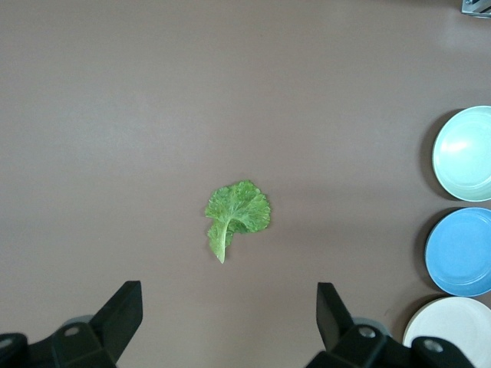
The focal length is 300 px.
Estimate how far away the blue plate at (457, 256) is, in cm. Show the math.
True size ≈ 19.0 cm
Opposite edges: (458, 210), (458, 295)
Size in the image = 295 - 210 = 85 px
Distance from the camera = focal length · true size / size in the image = 300 · 19.0 / 85 = 67.1 cm
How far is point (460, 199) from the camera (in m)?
0.646
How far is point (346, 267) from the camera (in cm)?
64.9
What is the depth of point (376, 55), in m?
0.606
